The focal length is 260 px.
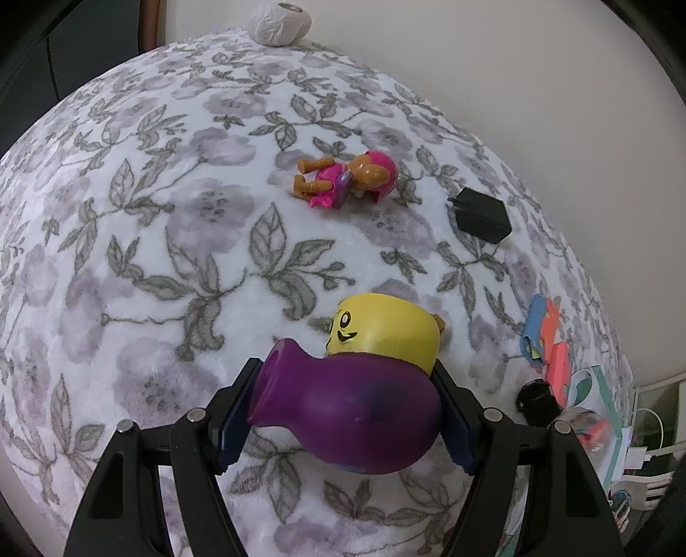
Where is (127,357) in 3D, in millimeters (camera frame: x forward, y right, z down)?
(114, -127, 38)

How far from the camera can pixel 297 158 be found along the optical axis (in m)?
0.201

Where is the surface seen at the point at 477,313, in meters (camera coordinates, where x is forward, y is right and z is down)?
(0.198, 0.112, 0.016)

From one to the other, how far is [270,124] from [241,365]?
0.710ft

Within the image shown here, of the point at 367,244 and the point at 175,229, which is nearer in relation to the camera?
the point at 175,229

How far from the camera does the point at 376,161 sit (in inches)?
6.87

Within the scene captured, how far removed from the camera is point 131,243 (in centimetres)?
13.5

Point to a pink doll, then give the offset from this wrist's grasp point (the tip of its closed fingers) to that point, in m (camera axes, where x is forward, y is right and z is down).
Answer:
(347, 180), offset (0.038, 0.004, -0.113)

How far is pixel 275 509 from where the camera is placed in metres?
0.110

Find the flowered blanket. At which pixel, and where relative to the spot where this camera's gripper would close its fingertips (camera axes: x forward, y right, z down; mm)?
(171, 223), offset (19, -117, -84)

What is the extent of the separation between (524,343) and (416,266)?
133mm

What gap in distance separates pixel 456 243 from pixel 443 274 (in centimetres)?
4.2

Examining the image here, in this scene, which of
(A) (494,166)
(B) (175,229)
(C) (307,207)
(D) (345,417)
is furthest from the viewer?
(A) (494,166)

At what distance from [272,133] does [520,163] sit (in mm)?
386

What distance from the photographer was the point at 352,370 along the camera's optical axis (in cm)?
7.4

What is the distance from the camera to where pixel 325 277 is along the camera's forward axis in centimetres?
16.9

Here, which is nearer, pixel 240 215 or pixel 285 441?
pixel 285 441

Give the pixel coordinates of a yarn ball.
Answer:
(279,23)

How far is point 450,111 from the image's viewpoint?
339 mm

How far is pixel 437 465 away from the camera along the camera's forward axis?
0.145m

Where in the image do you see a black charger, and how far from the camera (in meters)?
(482, 214), 0.209 meters
